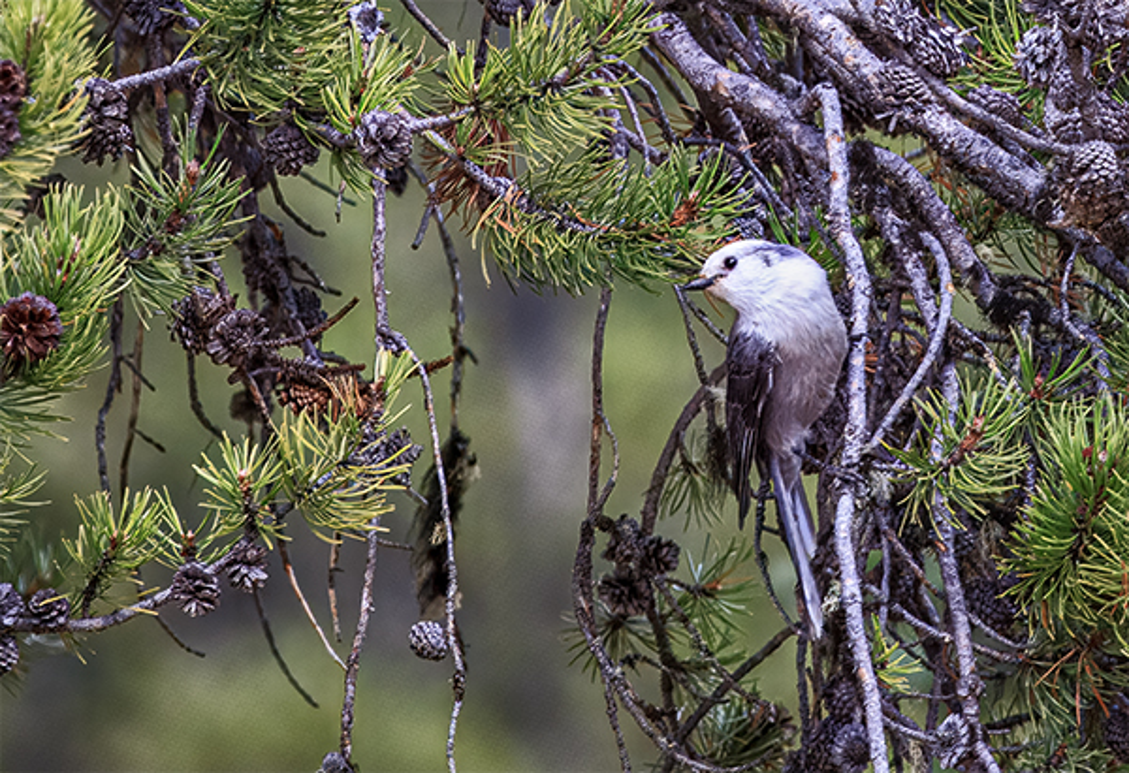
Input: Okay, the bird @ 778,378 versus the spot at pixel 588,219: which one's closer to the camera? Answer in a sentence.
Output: The spot at pixel 588,219 is nearer.
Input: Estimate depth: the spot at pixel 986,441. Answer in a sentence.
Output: I'd say 33.5 inches.
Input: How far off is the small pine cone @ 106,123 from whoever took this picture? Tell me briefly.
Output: Roughly 33.6 inches.
